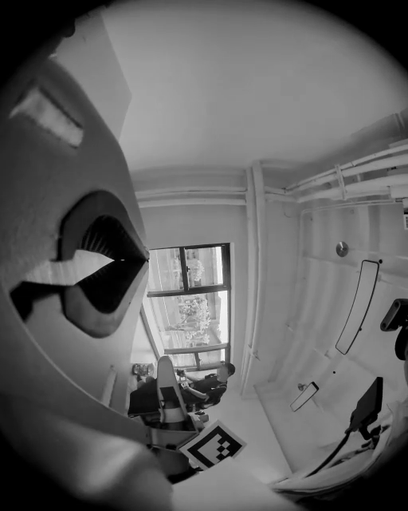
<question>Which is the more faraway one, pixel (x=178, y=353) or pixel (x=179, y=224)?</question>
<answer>pixel (x=178, y=353)</answer>
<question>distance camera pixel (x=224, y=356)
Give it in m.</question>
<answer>2.60</answer>
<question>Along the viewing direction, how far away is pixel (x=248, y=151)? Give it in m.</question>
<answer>1.07</answer>
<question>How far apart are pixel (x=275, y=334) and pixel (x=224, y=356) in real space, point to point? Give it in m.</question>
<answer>1.44</answer>
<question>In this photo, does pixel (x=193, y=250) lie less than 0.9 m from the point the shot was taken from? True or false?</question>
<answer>False.</answer>
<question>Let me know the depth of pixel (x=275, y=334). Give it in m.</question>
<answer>2.22</answer>
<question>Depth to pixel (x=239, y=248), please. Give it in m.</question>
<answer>1.93</answer>
